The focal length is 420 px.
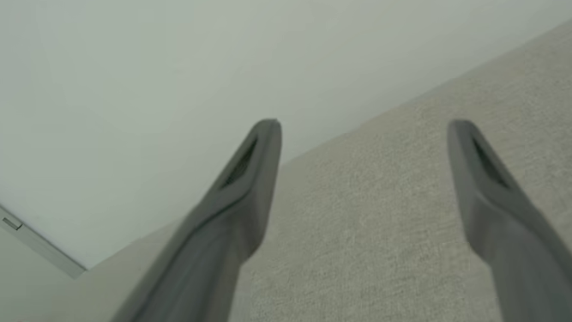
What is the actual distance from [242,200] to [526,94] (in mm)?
324

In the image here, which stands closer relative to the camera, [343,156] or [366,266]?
[366,266]

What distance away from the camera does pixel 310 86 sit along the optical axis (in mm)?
667

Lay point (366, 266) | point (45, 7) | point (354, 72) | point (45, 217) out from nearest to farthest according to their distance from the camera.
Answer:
point (366, 266) < point (354, 72) < point (45, 7) < point (45, 217)

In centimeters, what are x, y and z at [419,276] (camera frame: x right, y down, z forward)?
(8.6, 7.4, 26.9)

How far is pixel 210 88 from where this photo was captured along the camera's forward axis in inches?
28.02

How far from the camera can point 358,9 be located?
1.890 ft

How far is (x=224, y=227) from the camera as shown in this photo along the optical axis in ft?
0.279

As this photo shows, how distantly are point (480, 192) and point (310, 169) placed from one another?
16.12 inches

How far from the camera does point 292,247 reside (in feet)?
1.271

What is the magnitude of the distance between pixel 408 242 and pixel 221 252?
9.45 inches

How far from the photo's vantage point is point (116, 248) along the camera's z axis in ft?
3.323

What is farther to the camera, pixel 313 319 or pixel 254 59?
pixel 254 59

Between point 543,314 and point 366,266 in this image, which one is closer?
point 543,314

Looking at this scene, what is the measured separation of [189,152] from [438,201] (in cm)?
57.4

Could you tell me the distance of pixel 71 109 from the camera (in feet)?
2.629

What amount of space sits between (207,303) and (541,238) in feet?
0.191

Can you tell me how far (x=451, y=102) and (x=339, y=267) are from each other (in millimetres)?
199

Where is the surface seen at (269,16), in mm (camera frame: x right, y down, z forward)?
(-25, -213, 614)

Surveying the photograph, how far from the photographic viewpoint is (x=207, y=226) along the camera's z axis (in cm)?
8.4

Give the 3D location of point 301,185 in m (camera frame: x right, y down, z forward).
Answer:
(0.018, 0.026, 0.472)

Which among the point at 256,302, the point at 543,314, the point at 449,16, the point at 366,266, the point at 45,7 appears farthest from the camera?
the point at 45,7

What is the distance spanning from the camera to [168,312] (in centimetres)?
7.0
